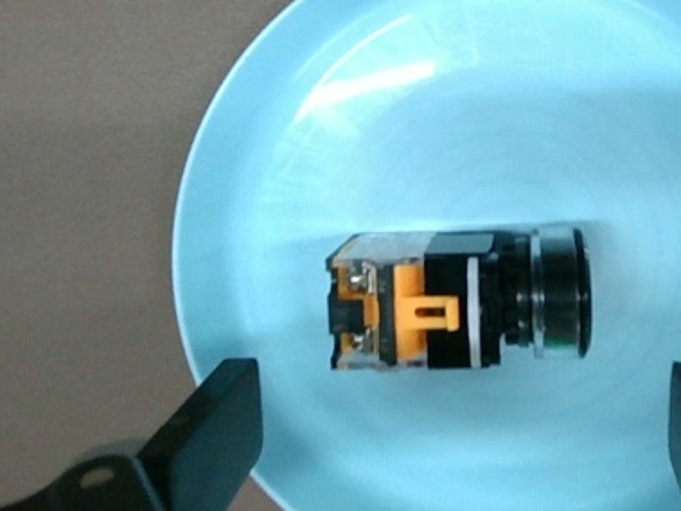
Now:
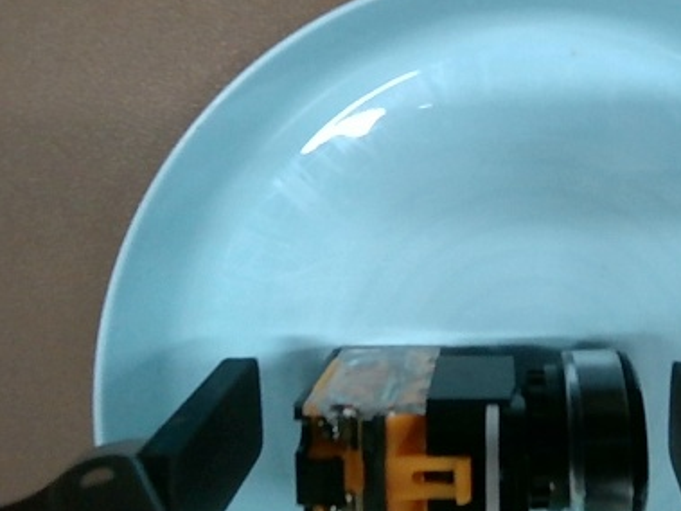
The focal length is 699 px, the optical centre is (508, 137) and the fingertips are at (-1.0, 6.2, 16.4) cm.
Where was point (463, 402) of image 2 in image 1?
[451, 256]
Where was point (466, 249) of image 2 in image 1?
[455, 154]
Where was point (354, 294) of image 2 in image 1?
[368, 192]
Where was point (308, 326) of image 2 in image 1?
[332, 218]
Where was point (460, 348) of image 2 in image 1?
[452, 232]
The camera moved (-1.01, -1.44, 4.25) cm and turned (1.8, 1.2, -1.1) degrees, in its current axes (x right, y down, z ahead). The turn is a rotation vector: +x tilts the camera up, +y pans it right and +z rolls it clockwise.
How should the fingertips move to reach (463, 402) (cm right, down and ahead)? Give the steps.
In image 1: (451, 256)
Lens distortion: small
With the camera's turn undone = (451, 256) rotated by (-1.8, -1.2, 1.1) degrees = (433, 278)
Parallax in y = 278 - 402 = -124 px
Pixels from centre = 278 - 137 = 141 px
Depth = (focal length × move down - pixels from centre × move ahead) / parallax = (699 × (-1.44) - 141 × 4.25) / (-124) = (-1006.56 - 599.25) / (-124) = -1605.81 / (-124) = 13.0 cm
Right of the camera = (x - centre x) × depth / focal length = (463 - 508) × 13.0 / 699 = -0.8 cm
Down from the camera = (y - centre y) × depth / focal length = (402 - 137) × 13.0 / 699 = 4.9 cm
Offset = (right, down, depth) - fingertips = (-0.8, 4.9, 13.0) - (-1.0, 6.2, 16.4) = (0.2, -1.3, -3.4) cm
If I closed now, would that point be between the fingertips? maybe
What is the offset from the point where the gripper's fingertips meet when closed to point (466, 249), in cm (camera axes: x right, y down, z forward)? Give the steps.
In image 1: (455, 154)
Lens distortion: small
With the camera's turn undone = (455, 154) rotated by (-1.8, -1.2, 1.1) degrees = (440, 175)
Parallax in y = 175 - 249 = -74 px
Pixels from centre = 175 - 137 = 38 px
Depth = (focal length × move down - pixels from centre × move ahead) / parallax = (699 × (-1.44) - 38 × 4.25) / (-74) = (-1006.56 - 161.5) / (-74) = -1168.06 / (-74) = 15.8 cm
Right of the camera = (x - centre x) × depth / focal length = (466 - 508) × 15.8 / 699 = -0.9 cm
Down from the camera = (y - centre y) × depth / focal length = (249 - 137) × 15.8 / 699 = 2.5 cm
Offset = (right, down, depth) - fingertips = (-0.9, 2.5, 15.8) - (-1.0, 6.2, 16.4) = (0.1, -3.7, -0.6) cm
If I closed now, would that point be between the fingertips? no
